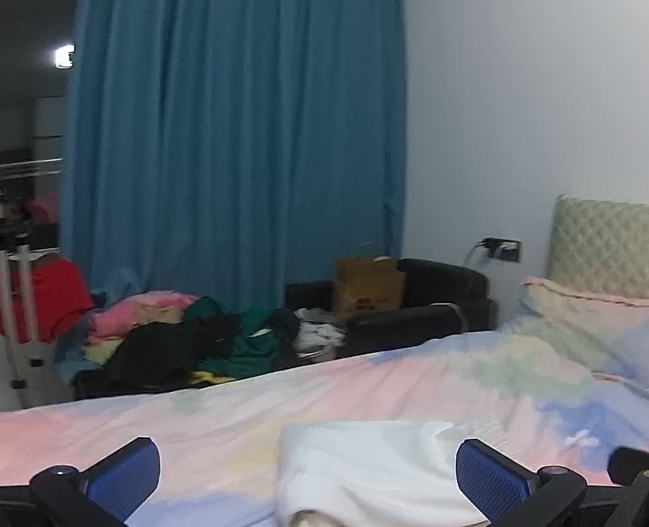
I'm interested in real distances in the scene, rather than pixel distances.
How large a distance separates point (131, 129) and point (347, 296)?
123.9 cm

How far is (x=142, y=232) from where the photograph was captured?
189.0 centimetres

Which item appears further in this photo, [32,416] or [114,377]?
[114,377]

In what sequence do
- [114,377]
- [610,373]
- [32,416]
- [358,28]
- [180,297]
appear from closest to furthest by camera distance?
[32,416] → [610,373] → [114,377] → [180,297] → [358,28]

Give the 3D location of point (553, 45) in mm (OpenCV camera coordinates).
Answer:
(992, -985, 1680)

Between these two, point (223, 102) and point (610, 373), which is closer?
point (610, 373)

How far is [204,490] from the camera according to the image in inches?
23.77

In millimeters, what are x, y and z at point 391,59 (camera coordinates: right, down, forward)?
(389, -1189, 2467)

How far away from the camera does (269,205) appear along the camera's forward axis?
2.211 metres

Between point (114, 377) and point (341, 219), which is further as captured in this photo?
point (341, 219)

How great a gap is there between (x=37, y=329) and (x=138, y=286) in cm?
52.3

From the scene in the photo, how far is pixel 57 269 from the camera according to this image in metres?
1.462

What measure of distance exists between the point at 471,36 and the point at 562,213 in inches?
41.96

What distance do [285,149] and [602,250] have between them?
1.462 m

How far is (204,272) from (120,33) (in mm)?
1192

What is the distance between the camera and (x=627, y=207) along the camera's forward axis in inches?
54.39

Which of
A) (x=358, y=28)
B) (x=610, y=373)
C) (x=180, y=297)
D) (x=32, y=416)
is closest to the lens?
(x=32, y=416)

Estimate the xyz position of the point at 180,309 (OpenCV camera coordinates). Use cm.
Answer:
(-60.0, 18.3, 184.7)

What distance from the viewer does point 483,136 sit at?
6.796 feet

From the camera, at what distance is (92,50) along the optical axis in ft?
5.506

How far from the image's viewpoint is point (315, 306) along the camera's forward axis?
2303mm

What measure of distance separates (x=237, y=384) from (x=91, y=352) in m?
0.943

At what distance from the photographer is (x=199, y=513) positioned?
0.549 meters
